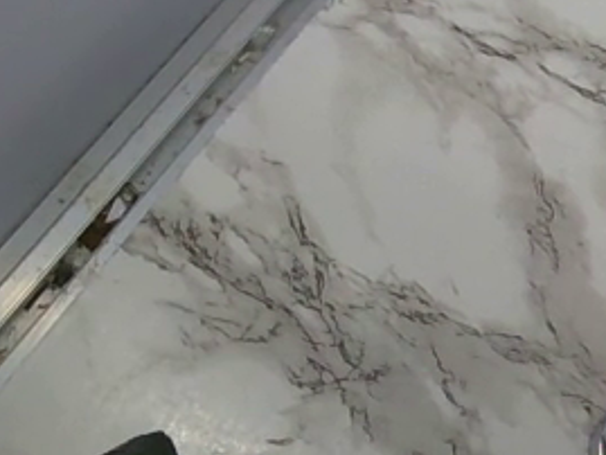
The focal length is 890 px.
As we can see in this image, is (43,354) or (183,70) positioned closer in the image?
(43,354)

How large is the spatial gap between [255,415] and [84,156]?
0.127 meters

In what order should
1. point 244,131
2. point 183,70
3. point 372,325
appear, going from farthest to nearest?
point 183,70
point 244,131
point 372,325

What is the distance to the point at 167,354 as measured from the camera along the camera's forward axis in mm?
330

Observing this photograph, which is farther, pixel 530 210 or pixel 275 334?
pixel 530 210

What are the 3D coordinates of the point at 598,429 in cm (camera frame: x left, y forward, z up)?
(-11.6, 33.0, -7.9)

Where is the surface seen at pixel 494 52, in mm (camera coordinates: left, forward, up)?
(-83, 385, 75)

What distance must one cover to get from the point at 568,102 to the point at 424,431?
0.519ft

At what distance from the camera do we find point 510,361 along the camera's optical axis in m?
0.338

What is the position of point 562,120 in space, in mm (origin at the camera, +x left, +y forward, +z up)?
(-111, 376, 47)

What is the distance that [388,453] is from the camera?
0.322 m

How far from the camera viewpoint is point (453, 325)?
13.44 inches

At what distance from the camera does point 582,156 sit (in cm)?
37.2

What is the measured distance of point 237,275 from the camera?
0.343 m

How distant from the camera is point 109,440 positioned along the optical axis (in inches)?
12.55

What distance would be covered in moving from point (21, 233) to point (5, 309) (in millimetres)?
32

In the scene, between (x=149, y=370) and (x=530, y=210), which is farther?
(x=530, y=210)

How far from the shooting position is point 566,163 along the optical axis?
14.56 inches

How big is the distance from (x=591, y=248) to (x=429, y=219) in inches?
2.75

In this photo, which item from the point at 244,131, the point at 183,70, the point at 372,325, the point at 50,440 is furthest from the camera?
the point at 183,70

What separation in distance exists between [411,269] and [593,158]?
0.097 meters

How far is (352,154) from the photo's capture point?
364 millimetres

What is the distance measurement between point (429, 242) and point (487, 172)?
4.1 cm
